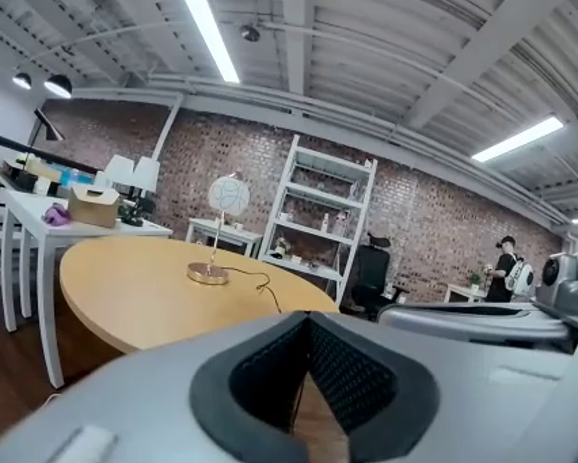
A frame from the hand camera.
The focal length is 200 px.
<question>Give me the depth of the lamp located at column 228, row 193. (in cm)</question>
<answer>About 61.2 cm.</answer>
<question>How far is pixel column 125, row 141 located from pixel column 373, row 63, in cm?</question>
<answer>About 413.1 cm.</answer>
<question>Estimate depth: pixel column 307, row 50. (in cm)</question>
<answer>About 167.4 cm.</answer>
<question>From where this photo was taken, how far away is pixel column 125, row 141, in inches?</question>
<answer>About 117.6 in.</answer>
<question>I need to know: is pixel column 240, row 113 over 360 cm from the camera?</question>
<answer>No.</answer>
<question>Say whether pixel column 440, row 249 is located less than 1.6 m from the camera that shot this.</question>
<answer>No.</answer>
